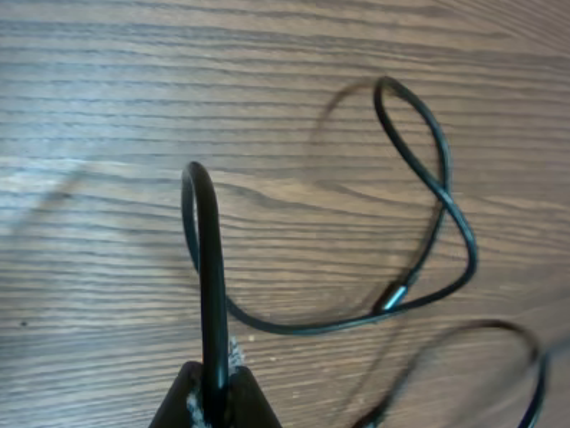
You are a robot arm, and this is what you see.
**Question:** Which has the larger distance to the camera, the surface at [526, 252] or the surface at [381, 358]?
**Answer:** The surface at [526, 252]

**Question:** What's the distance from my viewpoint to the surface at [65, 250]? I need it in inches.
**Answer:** 7.3 in

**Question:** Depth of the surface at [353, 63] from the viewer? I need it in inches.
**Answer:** 10.8 in

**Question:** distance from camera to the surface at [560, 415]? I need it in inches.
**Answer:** 17.8 in

